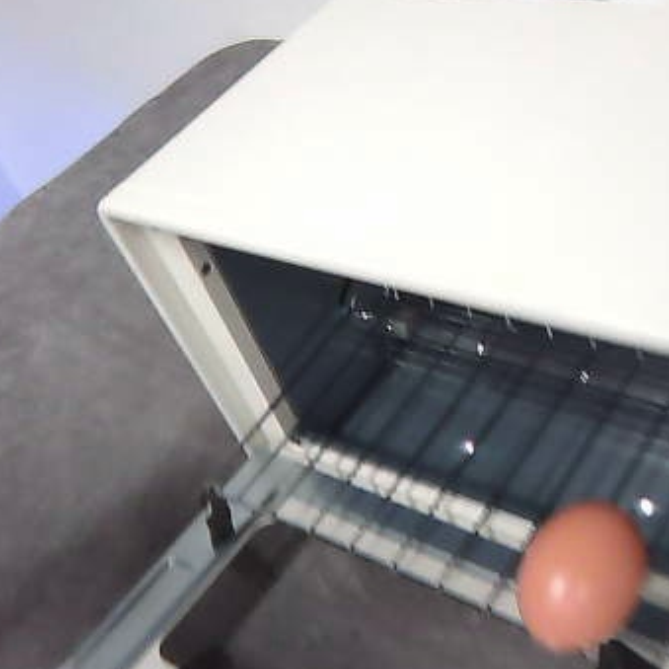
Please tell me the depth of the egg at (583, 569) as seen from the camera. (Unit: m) 0.336 metres
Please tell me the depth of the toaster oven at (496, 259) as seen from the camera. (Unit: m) 0.281 metres
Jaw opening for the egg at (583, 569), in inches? 1.9 inches
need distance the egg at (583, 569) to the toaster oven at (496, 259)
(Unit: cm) 12.4 centimetres
